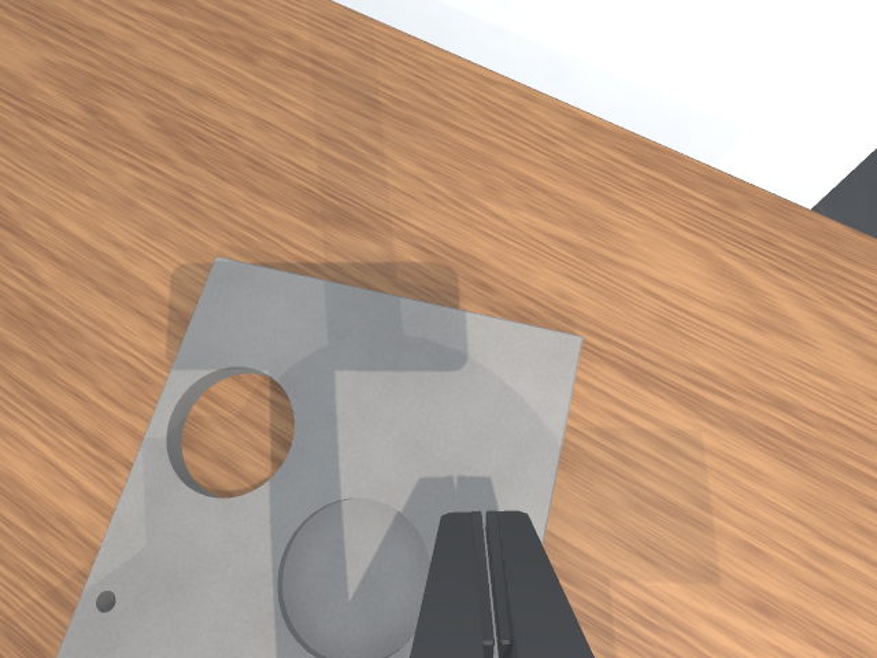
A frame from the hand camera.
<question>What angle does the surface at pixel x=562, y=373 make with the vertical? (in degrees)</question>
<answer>~90 deg.</answer>
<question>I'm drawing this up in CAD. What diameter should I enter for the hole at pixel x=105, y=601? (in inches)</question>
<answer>~0.2 inches.</answer>
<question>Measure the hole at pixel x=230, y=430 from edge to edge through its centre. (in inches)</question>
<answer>~1.5 inches.</answer>
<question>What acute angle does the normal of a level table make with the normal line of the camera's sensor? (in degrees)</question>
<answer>~18 deg.</answer>
